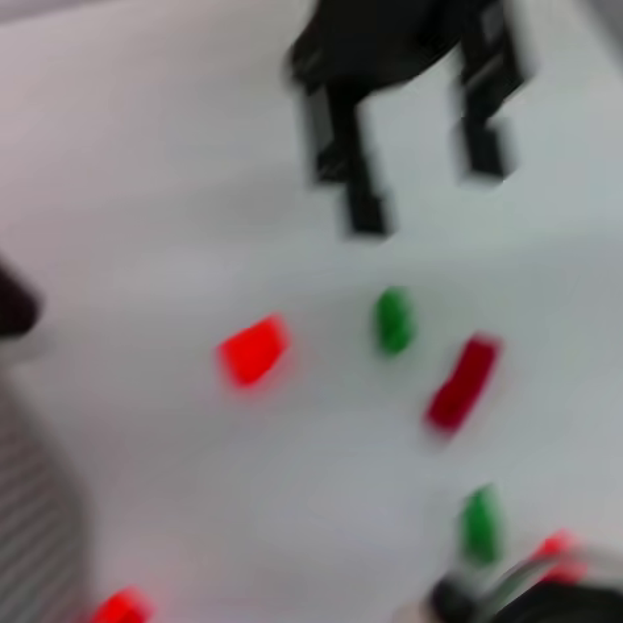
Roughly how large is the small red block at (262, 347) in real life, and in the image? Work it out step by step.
Real size ≈ 3.5 cm
Endpoints: (227, 369), (286, 334)
Size in the image = √((286 - 227)² + (369 - 334)²) = 69 px
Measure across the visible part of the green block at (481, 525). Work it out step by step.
Real size ≈ 1.5 cm
Endpoints: (461, 527), (499, 525)
Size in the image = √((499 - 461)² + (527 - 525)²) = 38 px
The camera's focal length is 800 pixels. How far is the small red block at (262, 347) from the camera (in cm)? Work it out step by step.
Distance = focal length × real size / size in the image = 800 × 3.5 / 69 = 40.6 cm
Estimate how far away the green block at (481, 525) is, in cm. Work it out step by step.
Distance = focal length × real size / size in the image = 800 × 1.5 / 38 = 31.6 cm
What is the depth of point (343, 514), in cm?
34.1
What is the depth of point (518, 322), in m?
0.398
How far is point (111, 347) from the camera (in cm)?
42.1
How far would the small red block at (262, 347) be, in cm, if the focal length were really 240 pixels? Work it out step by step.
Distance = focal length × real size / size in the image = 240 × 3.5 / 69 = 12.2 cm
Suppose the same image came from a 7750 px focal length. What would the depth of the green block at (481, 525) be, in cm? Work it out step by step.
Distance = focal length × real size / size in the image = 7750 × 1.5 / 38 = 305.9 cm
